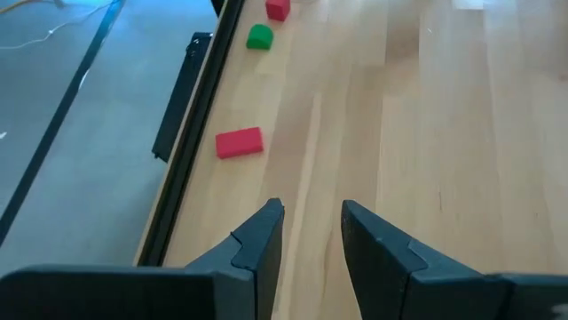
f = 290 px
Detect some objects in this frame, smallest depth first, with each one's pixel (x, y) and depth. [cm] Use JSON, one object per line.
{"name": "red rectangular block", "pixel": [248, 140], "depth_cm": 37.9}
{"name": "green block", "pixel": [260, 36], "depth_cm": 44.0}
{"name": "black metal bracket", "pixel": [195, 52], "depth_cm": 92.3}

